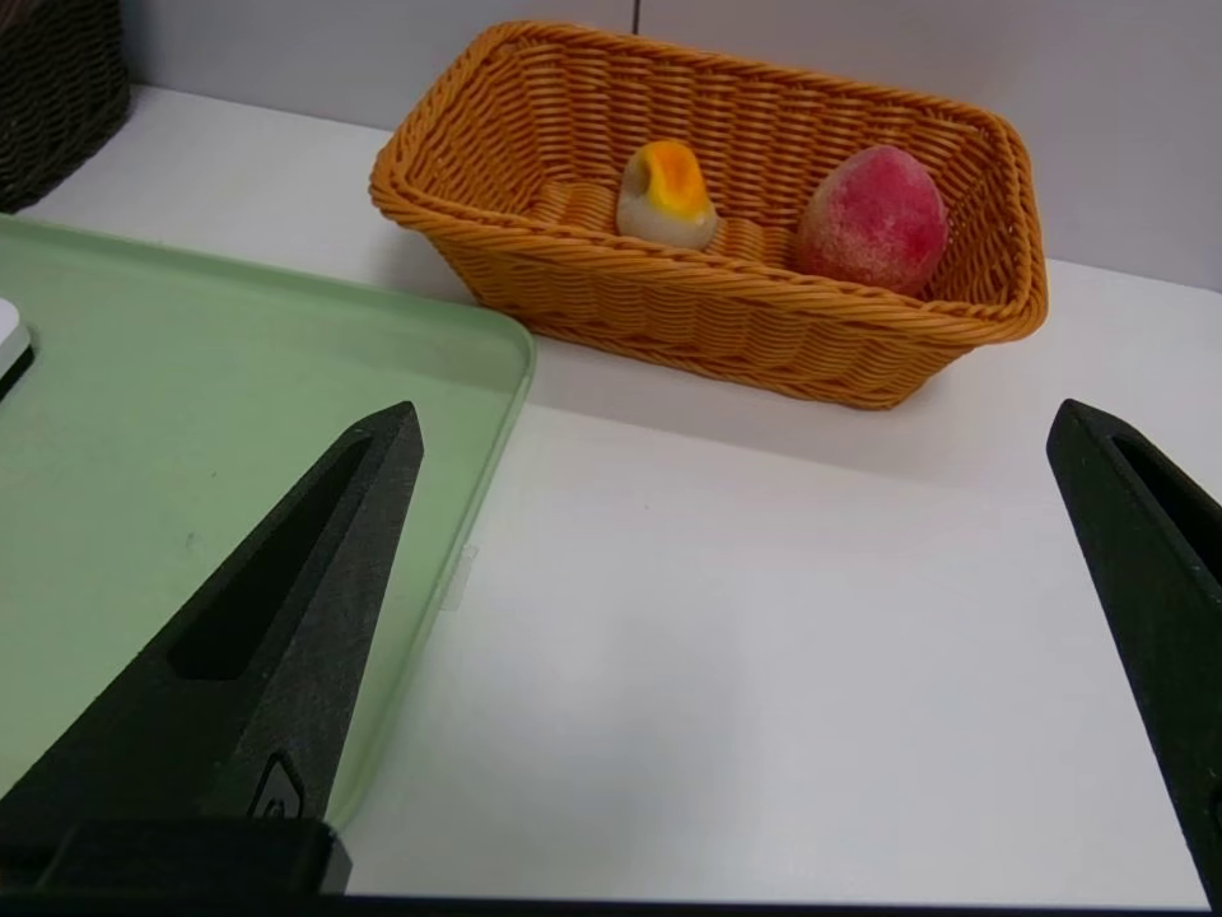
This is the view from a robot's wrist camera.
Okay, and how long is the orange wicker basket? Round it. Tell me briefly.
The longest side of the orange wicker basket is approximately 12 inches.

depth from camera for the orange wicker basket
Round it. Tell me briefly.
From the viewpoint of this photo, the orange wicker basket is 19 inches away.

